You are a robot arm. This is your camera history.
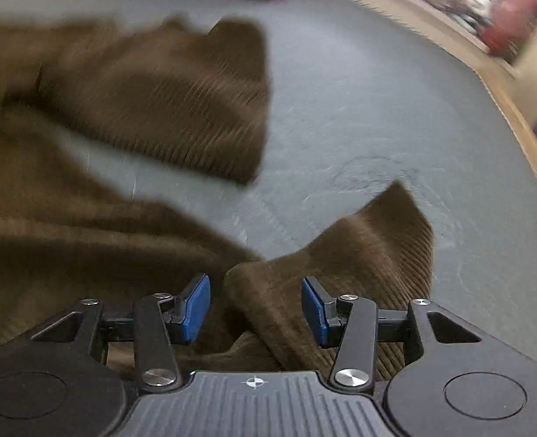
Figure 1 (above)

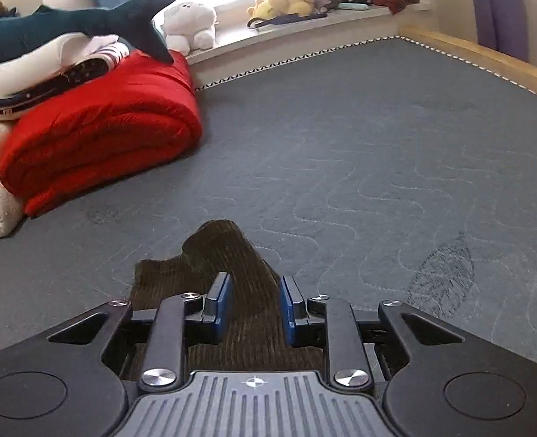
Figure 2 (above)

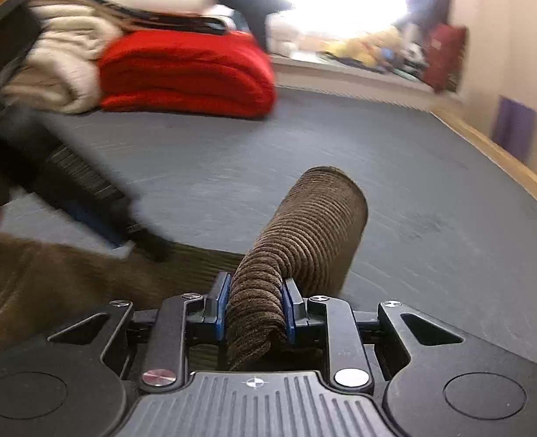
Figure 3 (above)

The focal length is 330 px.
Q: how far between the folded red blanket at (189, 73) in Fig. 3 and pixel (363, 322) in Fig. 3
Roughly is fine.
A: About 98 cm apart.
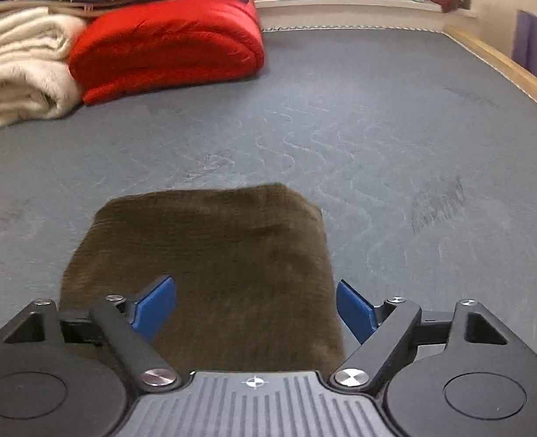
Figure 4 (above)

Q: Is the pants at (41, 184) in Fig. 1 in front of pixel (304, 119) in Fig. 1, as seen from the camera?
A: yes
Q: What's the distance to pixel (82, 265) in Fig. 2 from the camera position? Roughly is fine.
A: Its depth is about 54 cm.
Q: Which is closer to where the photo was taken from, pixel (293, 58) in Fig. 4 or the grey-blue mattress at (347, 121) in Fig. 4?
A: Should be the grey-blue mattress at (347, 121) in Fig. 4.
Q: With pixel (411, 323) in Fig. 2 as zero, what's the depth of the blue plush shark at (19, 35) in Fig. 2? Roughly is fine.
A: About 58 cm further away.
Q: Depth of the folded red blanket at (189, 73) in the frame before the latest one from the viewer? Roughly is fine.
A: 90 cm or so.
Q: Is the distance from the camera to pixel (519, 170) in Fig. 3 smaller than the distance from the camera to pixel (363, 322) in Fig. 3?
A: no
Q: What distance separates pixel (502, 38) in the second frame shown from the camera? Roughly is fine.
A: Somewhere near 78 cm.
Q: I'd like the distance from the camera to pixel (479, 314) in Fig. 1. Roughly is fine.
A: Close to 31 cm.
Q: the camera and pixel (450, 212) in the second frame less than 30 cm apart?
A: no
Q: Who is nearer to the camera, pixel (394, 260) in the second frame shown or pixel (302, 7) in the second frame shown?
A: Pixel (394, 260) in the second frame shown sits closer.
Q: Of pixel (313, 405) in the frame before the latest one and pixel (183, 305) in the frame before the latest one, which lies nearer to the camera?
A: I'd say pixel (313, 405) in the frame before the latest one.
